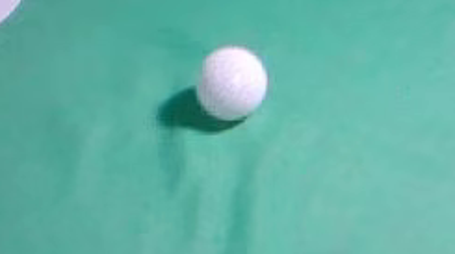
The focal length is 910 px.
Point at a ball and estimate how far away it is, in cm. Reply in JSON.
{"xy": [233, 84], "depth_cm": 50.5}
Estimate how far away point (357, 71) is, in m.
0.551
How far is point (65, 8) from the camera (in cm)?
63.4
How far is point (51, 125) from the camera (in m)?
0.547
